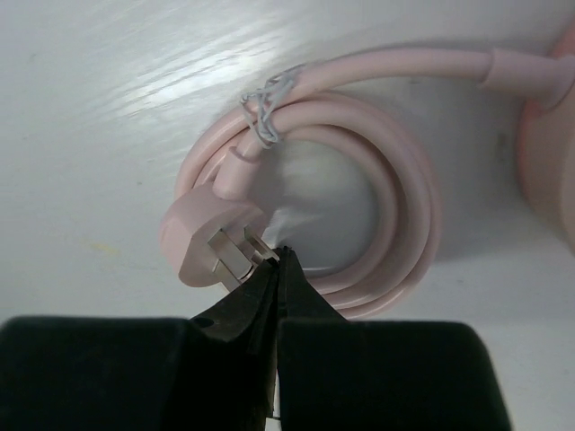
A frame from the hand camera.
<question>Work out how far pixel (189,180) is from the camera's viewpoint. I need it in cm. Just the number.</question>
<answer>13.1</answer>
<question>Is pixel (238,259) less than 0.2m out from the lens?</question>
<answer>Yes.</answer>
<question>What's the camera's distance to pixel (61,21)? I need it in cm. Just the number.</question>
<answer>11.8</answer>
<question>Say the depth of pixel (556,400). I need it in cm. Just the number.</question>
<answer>16.2</answer>
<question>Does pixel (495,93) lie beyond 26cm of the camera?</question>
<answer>No.</answer>
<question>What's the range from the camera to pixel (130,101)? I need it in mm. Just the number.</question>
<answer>128</answer>
